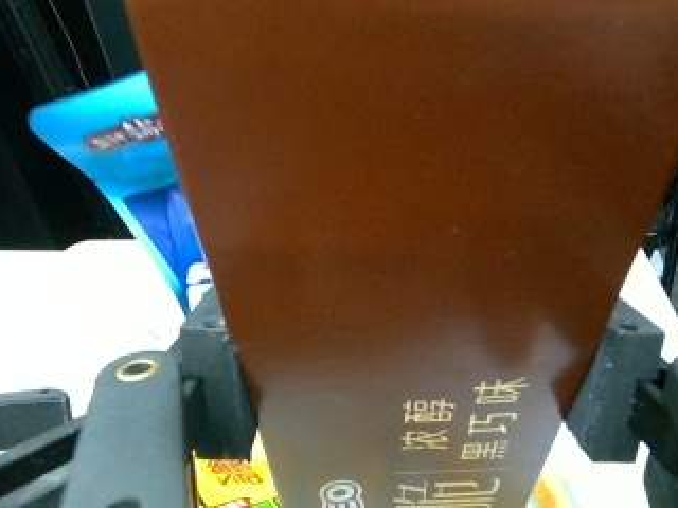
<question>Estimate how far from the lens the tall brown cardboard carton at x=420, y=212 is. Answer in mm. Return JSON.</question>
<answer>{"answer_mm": 56}</answer>
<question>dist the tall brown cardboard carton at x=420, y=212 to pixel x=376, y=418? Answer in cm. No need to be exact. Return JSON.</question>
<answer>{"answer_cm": 4}</answer>
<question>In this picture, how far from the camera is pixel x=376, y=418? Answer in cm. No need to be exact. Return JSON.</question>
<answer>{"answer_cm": 8}</answer>
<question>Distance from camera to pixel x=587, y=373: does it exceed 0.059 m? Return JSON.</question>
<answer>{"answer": true}</answer>
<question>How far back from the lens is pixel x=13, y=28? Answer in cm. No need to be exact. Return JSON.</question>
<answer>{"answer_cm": 126}</answer>
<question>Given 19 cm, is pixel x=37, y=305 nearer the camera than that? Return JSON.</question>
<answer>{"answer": false}</answer>
